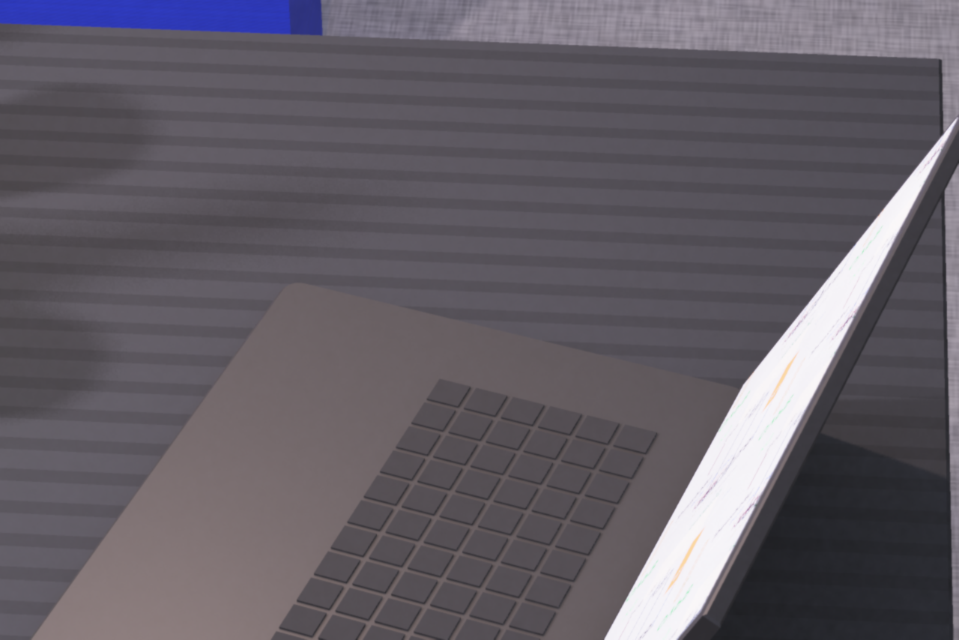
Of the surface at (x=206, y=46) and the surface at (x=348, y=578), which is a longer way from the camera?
The surface at (x=206, y=46).
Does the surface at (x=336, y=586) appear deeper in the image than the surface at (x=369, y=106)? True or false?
False.
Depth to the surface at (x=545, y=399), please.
5.9 ft.
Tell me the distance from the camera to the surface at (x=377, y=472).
5.8 ft.
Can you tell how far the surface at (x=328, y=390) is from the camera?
5.9 ft.
